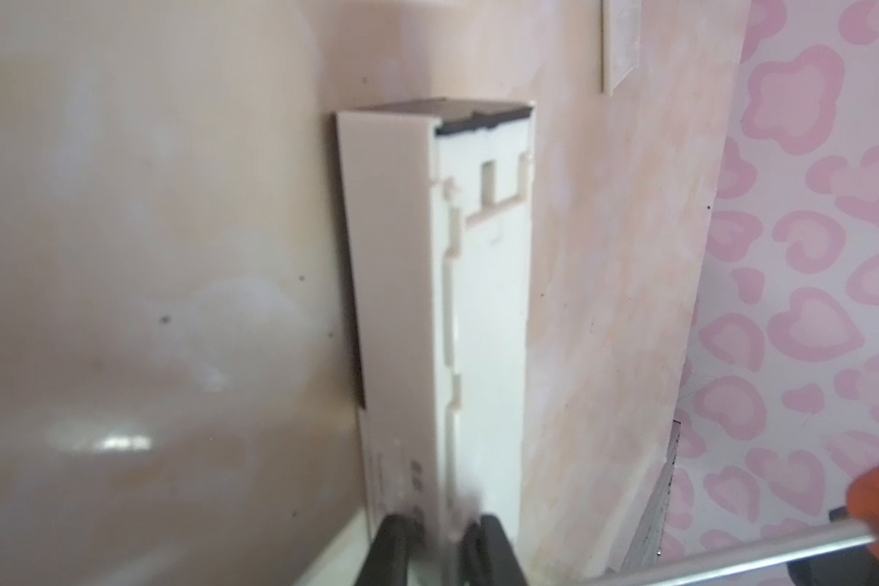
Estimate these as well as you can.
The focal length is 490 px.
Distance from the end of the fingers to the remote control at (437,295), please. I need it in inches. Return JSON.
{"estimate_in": 2.0}
